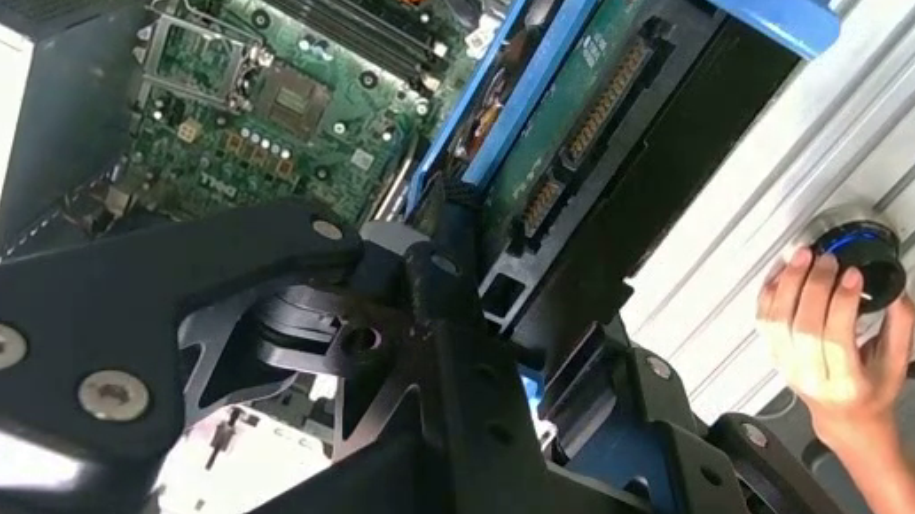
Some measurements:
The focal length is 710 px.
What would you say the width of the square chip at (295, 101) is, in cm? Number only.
4.2
